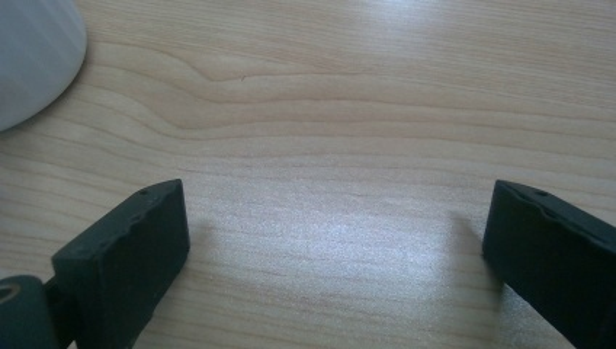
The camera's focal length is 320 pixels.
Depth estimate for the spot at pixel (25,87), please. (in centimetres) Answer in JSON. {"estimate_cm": 11.0}
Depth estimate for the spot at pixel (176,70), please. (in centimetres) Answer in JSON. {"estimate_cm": 13.3}
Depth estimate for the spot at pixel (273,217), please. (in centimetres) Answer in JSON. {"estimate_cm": 10.3}
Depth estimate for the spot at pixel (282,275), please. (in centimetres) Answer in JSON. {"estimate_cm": 9.6}
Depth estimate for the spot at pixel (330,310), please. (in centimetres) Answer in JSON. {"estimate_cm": 9.1}
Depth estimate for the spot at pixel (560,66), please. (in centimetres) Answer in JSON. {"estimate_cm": 13.1}
